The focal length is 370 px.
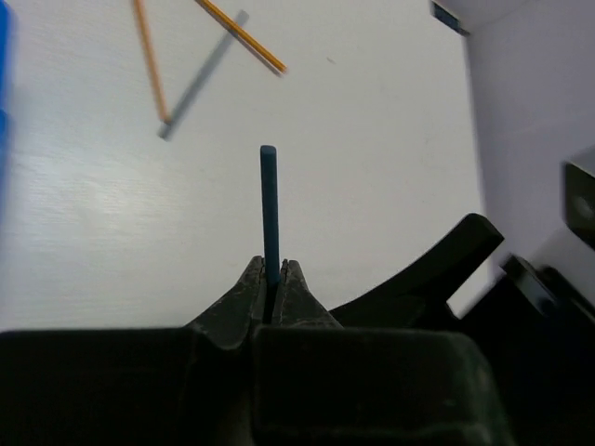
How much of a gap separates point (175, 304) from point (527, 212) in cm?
68.5

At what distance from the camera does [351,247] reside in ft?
1.51

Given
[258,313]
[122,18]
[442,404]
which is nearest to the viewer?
[442,404]

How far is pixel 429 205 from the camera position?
1.859 ft

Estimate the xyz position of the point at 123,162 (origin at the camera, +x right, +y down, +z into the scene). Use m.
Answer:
(-0.147, -0.056, 0.318)

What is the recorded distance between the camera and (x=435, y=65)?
2.062ft

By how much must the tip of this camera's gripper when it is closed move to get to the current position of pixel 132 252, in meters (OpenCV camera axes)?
(-0.131, 0.005, 0.164)

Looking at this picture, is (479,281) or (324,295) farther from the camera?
(479,281)

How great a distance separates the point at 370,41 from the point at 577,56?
416mm

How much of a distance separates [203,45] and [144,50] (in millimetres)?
63

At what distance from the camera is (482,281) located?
24.64 inches

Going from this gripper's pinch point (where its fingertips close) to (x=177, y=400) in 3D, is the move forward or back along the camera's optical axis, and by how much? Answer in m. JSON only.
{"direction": "back", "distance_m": 0.107}

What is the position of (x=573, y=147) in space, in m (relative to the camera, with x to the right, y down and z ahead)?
(0.507, -0.142, 0.647)

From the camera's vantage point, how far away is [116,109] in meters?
0.32

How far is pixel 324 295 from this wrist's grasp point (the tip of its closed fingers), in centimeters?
28.9

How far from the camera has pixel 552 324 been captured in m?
0.16

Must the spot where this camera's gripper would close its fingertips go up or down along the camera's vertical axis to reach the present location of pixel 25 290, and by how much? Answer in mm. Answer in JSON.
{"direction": "down", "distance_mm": 31}

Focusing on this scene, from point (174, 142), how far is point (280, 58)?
0.18 meters

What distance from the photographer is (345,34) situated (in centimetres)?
50.4

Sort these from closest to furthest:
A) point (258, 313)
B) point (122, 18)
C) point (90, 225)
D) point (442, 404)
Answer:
point (442, 404) → point (258, 313) → point (90, 225) → point (122, 18)

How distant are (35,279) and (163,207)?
0.370ft

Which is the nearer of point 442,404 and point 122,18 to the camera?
point 442,404

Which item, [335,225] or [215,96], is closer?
[215,96]

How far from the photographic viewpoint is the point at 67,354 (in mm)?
33

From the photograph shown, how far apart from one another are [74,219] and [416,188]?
1.477ft

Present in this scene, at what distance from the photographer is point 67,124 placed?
29.7 centimetres

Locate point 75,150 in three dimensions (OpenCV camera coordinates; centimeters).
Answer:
(-17.7, -6.3, 29.8)
